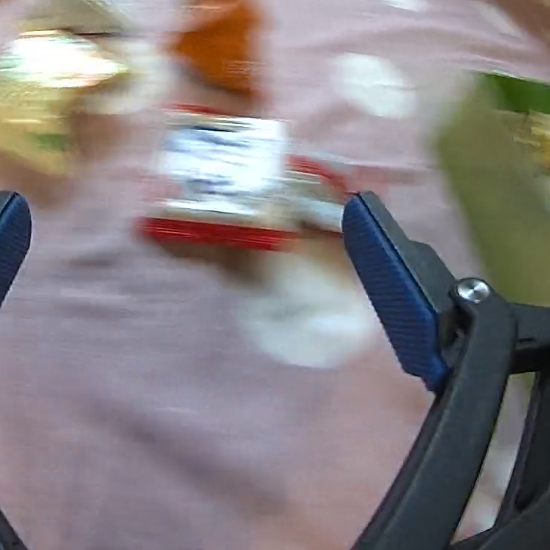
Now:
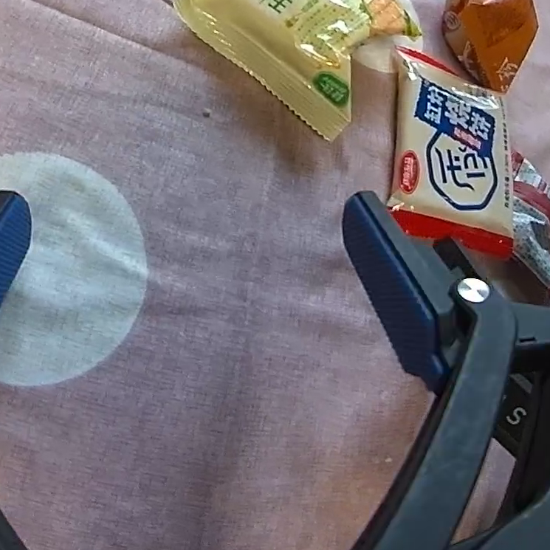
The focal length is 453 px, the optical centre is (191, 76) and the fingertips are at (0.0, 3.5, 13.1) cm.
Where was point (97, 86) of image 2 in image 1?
out of view
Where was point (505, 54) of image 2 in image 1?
[229, 58]
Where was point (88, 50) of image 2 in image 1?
out of view
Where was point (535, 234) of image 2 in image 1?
[307, 192]
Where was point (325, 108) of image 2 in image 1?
[55, 158]
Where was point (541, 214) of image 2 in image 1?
[308, 174]
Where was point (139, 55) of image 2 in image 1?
out of view
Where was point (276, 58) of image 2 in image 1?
[12, 134]
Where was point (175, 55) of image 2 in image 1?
out of view
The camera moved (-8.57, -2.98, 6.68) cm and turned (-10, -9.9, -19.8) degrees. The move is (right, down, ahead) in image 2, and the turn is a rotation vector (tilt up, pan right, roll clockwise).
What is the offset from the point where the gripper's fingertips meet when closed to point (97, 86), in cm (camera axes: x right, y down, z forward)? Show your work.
Match in image 1: out of view, so can't triangulate
Estimated depth ≈ 15.1 cm
Right of the camera = (x - centre x) × depth / focal length = (97 - 191) × 15.1 / 453 = -3.1 cm
Down from the camera = (y - centre y) × depth / focal length = (86 - 76) × 15.1 / 453 = 0.3 cm
From the fingertips = (right, down, depth) - fingertips = (-3.1, 0.3, 15.1) - (0.0, 3.5, 13.1) = (-3.1, -3.2, 2.0) cm
Between the fingers? no
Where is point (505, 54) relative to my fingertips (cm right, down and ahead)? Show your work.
Match in image 1: (229, 58)
Lens distortion: too large to triangulate
Estimated depth ≈ 20.2 cm
Right of the camera ≈ 17.0 cm
Down from the camera ≈ -1.2 cm
From the fingertips = (right, down, depth) - fingertips = (17.0, -1.2, 20.2) - (0.0, 3.5, 13.1) = (17.0, -4.7, 7.1) cm
Between the fingers? no
